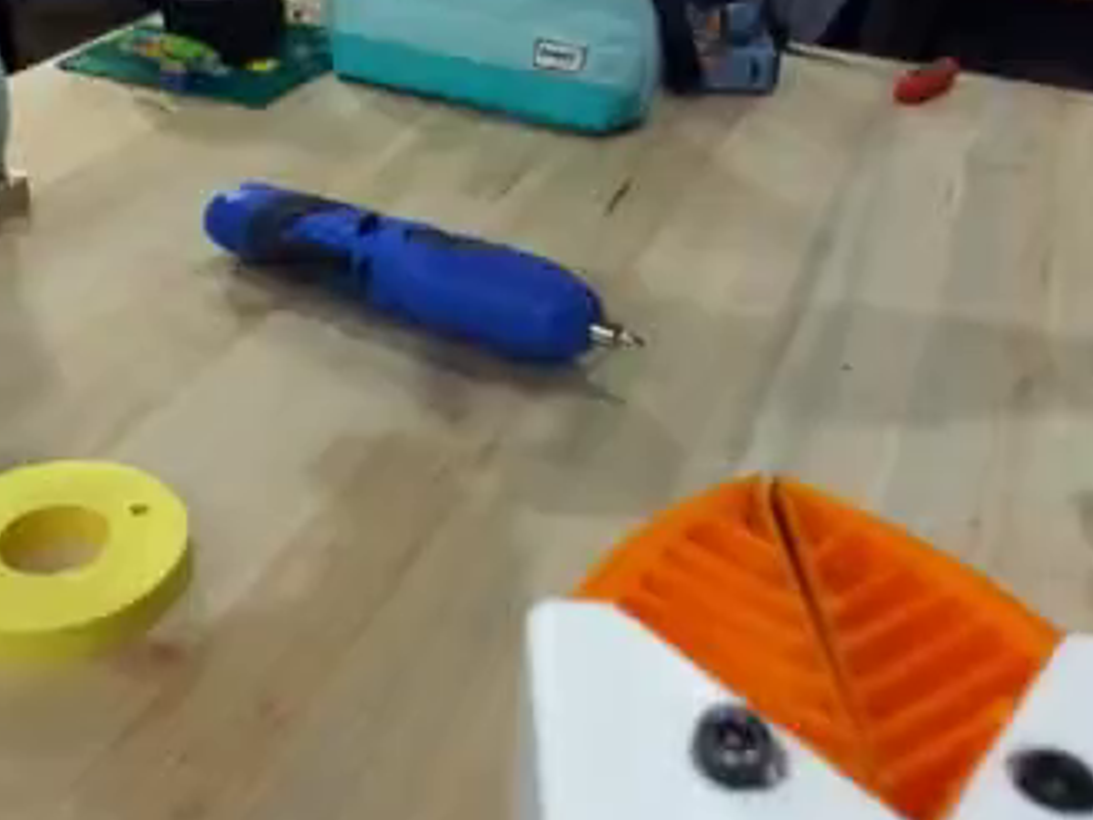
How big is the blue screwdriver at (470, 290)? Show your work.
Actual size ≈ 21.6 cm
Endpoints: (212, 204), (638, 346)
Apparent size = √((638 − 212)² + (346 − 204)²) = 449 px
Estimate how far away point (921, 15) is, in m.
1.806
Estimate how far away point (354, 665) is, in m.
0.385
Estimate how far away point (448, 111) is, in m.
0.782
